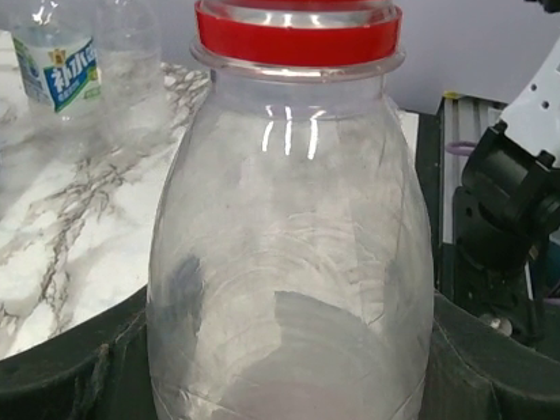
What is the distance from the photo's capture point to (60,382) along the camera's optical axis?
2.85 inches

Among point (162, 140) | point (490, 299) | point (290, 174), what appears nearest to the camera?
point (290, 174)

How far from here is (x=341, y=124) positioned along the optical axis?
78 mm

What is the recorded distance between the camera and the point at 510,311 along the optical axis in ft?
1.548

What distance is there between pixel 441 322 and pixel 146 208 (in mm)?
478

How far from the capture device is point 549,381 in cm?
6.8

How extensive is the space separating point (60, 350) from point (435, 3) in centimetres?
68.9

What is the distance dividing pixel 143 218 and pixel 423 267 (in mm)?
472

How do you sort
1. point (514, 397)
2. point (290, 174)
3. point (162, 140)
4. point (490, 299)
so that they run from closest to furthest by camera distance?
point (514, 397)
point (290, 174)
point (490, 299)
point (162, 140)

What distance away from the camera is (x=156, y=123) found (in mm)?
599

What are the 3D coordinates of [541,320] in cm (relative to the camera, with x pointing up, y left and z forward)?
(-10.2, -24.2, 47.4)

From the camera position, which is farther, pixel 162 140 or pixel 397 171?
pixel 162 140

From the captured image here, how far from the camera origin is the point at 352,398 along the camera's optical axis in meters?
0.086

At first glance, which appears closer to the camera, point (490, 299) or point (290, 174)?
point (290, 174)

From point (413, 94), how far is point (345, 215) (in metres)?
0.723

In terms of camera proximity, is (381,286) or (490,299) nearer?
(381,286)

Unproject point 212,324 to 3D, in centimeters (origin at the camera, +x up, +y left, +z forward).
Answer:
(-1.8, 1.1, 8.6)

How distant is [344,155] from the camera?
3.11 inches

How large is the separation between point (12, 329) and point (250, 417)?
1.354ft

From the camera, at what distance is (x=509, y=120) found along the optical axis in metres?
0.420

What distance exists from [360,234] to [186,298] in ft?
0.100

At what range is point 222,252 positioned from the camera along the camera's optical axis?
0.083 metres

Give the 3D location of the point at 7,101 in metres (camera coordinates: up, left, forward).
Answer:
(0.131, 0.328, 0.662)
